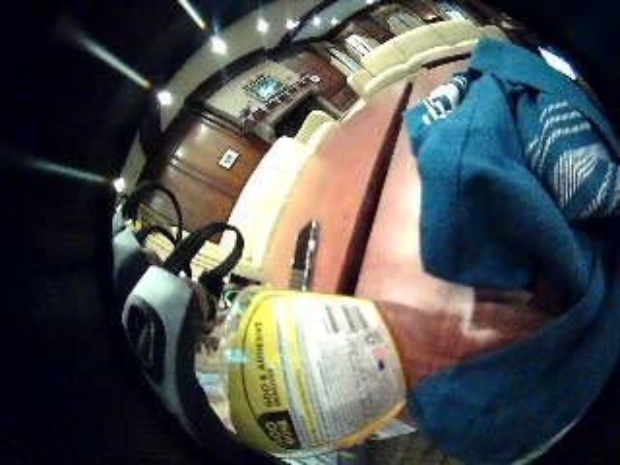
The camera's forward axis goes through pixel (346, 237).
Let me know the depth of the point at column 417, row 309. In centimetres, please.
9.9 centimetres
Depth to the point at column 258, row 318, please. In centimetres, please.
7.8 centimetres
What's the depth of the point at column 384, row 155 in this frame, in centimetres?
22.7 centimetres
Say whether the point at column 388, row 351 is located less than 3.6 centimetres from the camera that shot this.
no
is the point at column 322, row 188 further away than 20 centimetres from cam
yes
